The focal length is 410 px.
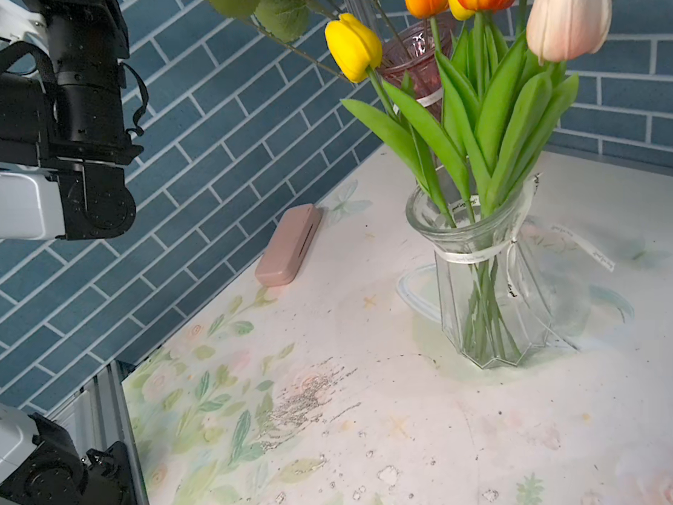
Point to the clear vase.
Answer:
(486, 292)

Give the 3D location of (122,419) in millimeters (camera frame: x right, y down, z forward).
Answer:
(-336, 249, 638)

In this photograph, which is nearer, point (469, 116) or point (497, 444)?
point (469, 116)

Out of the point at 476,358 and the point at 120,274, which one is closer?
the point at 476,358

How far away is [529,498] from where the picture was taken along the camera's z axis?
316 millimetres

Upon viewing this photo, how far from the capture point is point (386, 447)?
0.406 meters

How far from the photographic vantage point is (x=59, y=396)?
74.2 cm

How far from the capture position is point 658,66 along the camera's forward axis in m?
0.448

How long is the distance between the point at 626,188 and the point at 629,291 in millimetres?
152

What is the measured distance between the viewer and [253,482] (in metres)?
0.452

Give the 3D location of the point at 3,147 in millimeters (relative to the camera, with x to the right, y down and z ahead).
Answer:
(-280, -79, 377)

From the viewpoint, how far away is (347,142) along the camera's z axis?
858 mm

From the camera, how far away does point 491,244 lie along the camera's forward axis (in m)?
0.323

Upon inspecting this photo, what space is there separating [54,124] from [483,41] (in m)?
0.364

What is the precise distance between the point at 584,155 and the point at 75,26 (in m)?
0.606

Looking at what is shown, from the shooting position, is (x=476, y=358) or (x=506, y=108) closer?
(x=506, y=108)

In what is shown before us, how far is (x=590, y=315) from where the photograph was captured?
0.403m

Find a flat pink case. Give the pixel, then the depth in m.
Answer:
(289, 243), 0.701 m

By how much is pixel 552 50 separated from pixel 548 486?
304 mm
